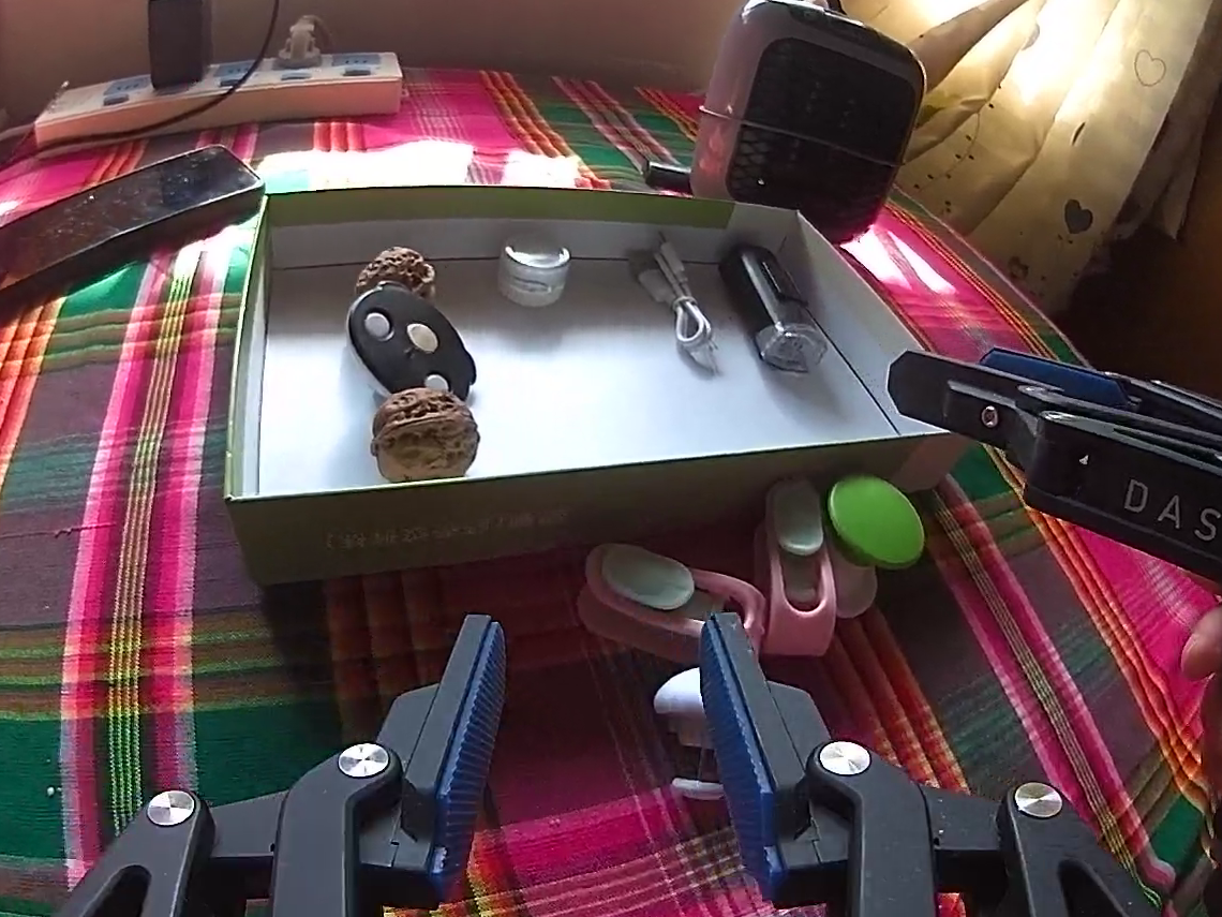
Suppose the dark torch at (774,311) stays put and the small white jar at (536,271) gets nudged away from it. Seen from the camera, does the small white jar at (536,271) slide right or left? -> left
To reach the dark torch at (774,311) starting at the black oval fob at (410,343), which would be the wrong way to move in the image, left or right? -> left
If a printer prints this photo starting from its top edge, which of the black oval fob at (410,343) or the green disc at (876,523) gets printed first? -> the black oval fob
The black oval fob at (410,343) lands on which side, left or right, if the image is flipped side-to-side? -> right
A bar sliding in from the left side of the image would reach which one last, the small white jar at (536,271) or the green disc at (876,523)? -> the green disc
Which way must the camera pan, left or right, for the green disc at (876,523) to arrive at the middle of the frame? -> right
